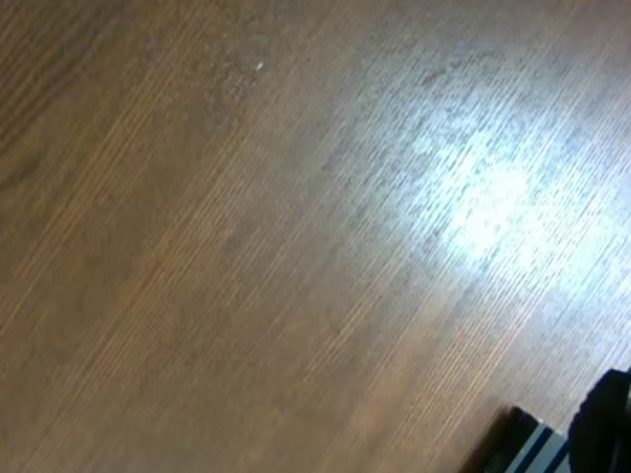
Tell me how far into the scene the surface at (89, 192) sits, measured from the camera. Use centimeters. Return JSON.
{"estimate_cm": 26.0}

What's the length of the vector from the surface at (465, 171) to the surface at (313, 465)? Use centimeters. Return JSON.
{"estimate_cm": 19.1}

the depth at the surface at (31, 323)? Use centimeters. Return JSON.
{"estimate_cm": 26.3}

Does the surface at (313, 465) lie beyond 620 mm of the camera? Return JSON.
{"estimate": false}

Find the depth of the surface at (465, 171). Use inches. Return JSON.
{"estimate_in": 12.8}

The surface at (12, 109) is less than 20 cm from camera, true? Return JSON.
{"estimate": false}

